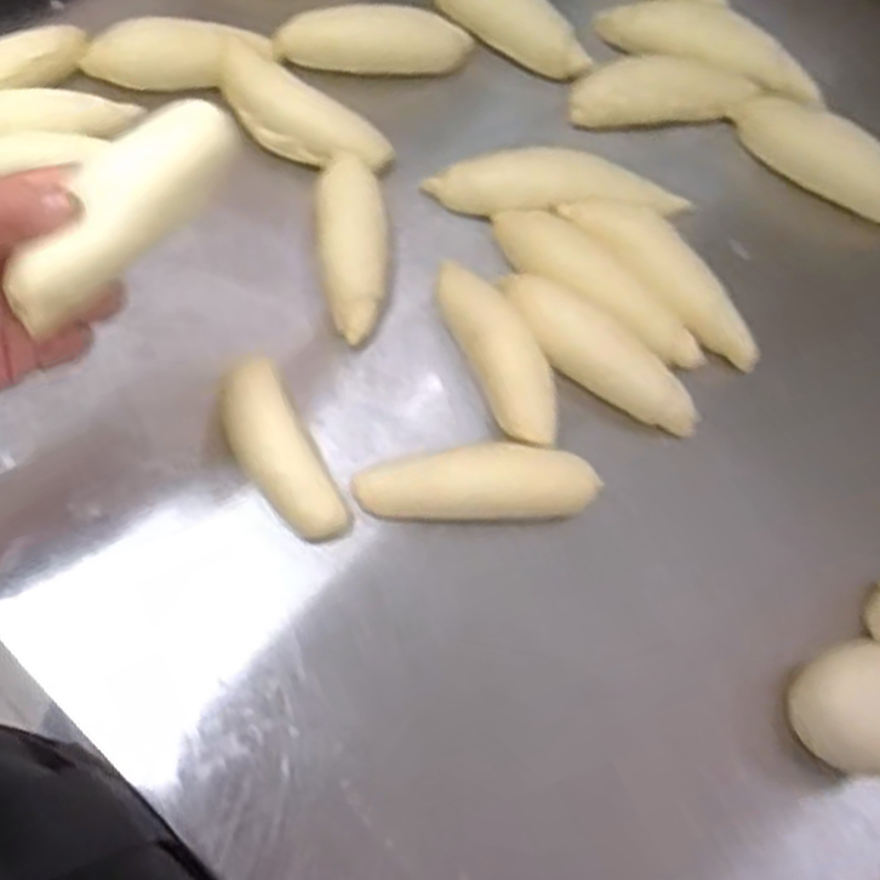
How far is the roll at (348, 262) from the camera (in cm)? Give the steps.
Endpoints: (344, 153), (362, 344)
True size ~ 10.2 cm
Size in the image = sqrt((362 - 344)**2 + (344 - 153)**2) = 192 px
Focal length ~ 970 px
Distance from the camera = focal length * true size / size in the image = 970 * 10.2 / 192 = 51.5 cm
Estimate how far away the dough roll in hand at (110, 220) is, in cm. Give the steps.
Endpoints: (8, 304), (225, 111)
True size ~ 10.4 cm
Size in the image = sqrt((225 - 8)**2 + (304 - 111)**2) = 290 px
Distance from the camera = focal length * true size / size in the image = 970 * 10.4 / 290 = 34.8 cm
